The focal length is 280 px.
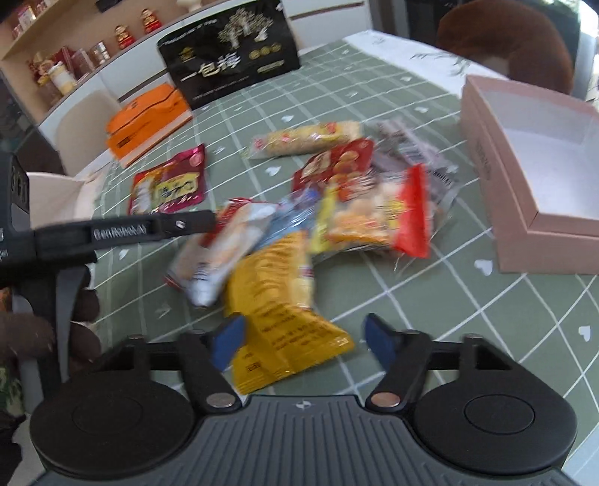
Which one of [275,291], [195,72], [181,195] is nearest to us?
[275,291]

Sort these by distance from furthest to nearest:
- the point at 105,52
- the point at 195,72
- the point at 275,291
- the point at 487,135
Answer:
the point at 105,52
the point at 195,72
the point at 487,135
the point at 275,291

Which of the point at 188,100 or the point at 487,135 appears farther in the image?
the point at 188,100

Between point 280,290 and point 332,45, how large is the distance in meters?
0.573

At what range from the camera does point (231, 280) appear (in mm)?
184

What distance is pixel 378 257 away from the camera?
0.206 m

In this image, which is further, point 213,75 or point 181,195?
point 213,75

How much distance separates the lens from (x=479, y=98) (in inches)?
7.60

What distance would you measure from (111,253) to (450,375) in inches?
14.43

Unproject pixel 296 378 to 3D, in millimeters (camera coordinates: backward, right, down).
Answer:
(-171, -4, 83)

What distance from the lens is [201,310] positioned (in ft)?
0.717

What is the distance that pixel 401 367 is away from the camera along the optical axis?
0.227ft

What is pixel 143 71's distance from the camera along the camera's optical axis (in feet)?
2.865

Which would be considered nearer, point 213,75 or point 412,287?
point 412,287

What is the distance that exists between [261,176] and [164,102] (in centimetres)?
27.1

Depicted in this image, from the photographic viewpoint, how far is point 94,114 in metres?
0.845

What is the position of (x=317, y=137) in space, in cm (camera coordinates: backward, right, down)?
(-27.4, 1.5, -12.0)

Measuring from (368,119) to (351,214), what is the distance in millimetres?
189

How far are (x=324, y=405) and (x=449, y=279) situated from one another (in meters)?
0.163

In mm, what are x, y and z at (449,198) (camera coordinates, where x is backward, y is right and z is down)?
(-218, 129, -47)

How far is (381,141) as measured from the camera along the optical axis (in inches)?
10.82

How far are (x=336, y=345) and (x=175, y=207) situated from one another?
0.791ft

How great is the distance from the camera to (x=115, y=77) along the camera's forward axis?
0.829m
